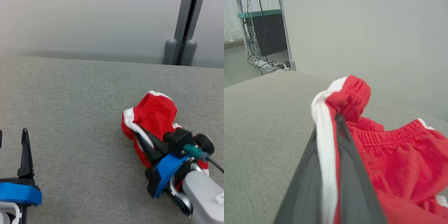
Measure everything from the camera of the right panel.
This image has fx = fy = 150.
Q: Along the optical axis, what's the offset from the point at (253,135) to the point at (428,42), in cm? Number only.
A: 23.1
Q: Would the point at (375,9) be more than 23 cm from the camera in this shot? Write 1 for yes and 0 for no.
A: 1
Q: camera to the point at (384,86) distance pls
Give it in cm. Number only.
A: 67.8
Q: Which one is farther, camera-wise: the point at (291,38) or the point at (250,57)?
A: point at (250,57)
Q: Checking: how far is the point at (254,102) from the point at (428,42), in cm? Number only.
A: 56.0
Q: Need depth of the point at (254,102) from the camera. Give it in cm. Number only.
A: 36.7
